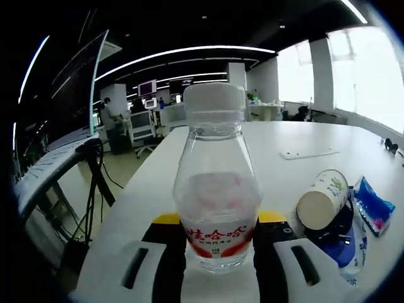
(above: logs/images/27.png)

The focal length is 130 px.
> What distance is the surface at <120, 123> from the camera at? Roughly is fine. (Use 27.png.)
258 cm
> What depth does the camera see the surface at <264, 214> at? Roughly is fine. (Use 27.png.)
9 cm
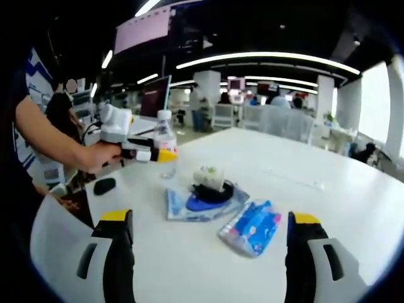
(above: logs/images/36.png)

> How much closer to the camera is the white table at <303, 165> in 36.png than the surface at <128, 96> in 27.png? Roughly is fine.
401 cm
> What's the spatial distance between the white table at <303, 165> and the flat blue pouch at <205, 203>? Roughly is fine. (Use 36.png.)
51 cm
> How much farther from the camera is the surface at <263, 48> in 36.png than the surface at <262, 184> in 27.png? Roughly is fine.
253 cm
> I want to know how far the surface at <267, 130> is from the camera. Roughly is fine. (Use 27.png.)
67 cm
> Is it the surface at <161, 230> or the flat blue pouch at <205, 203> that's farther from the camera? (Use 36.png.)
the flat blue pouch at <205, 203>
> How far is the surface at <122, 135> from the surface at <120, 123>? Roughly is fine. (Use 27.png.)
29 cm
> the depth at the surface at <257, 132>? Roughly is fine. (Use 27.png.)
64 cm
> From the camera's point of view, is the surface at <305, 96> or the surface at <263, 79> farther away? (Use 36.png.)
the surface at <263, 79>
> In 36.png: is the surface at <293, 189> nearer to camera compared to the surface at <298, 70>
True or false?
true
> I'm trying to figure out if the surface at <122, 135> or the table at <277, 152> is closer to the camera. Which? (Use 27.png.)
the table at <277, 152>
